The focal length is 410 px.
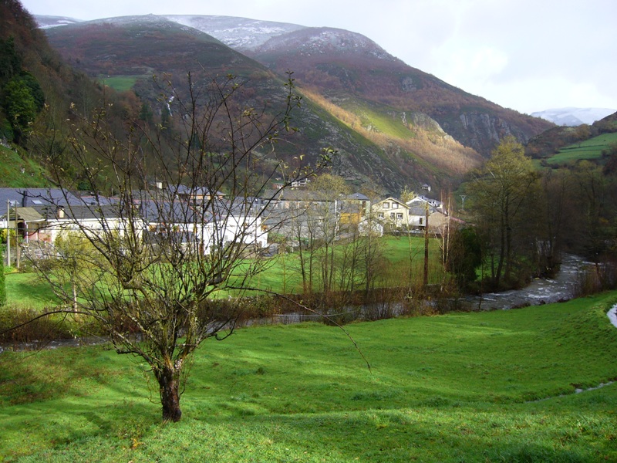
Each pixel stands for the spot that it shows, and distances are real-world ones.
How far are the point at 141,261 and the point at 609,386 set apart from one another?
44.4ft

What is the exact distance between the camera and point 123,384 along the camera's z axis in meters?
13.6

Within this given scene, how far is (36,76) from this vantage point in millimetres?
58469

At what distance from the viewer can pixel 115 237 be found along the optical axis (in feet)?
23.2

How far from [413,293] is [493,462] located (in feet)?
88.9

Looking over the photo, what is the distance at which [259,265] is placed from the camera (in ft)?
23.9

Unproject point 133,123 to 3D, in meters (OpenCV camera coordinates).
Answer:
(-2.69, -1.65, 6.33)

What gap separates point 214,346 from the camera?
1916 cm

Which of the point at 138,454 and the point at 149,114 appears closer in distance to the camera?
the point at 138,454

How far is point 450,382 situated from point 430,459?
8.07m

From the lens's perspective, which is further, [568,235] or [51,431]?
[568,235]

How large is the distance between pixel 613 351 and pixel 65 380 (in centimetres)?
2026

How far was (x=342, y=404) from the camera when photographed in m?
11.3

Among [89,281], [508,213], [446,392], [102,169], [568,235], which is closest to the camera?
[102,169]

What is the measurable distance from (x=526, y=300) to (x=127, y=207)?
3420 cm

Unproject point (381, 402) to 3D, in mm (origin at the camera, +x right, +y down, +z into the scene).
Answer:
(2001, 4691, 11352)

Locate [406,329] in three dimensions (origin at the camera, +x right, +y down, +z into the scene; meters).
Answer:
(5.69, 5.65, 23.92)

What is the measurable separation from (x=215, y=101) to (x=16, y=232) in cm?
3123

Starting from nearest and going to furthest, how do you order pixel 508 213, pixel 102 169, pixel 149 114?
1. pixel 102 169
2. pixel 508 213
3. pixel 149 114

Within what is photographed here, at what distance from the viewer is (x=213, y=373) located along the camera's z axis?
49.6 feet

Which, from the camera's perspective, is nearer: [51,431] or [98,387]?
[51,431]

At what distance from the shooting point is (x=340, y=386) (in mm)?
13000

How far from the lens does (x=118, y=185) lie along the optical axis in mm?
6492
